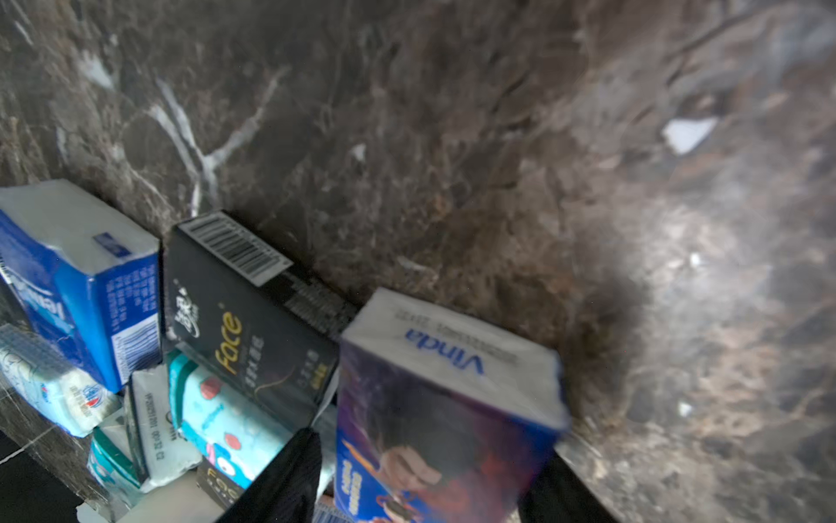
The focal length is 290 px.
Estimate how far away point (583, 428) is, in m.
0.089
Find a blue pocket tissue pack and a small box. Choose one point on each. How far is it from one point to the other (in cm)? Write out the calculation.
Blue pocket tissue pack: at (79, 264), depth ~ 10.4 cm
Small box: at (259, 320), depth ~ 8.7 cm
Gap across the image ~ 7.4 cm
Depth gap = 10.4 - 8.7 = 1.7 cm
Distance = sqrt(gap across the image**2 + depth gap**2) = sqrt(7.4**2 + 1.7**2) = 7.6 cm
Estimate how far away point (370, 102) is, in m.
0.072
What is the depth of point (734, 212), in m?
0.056
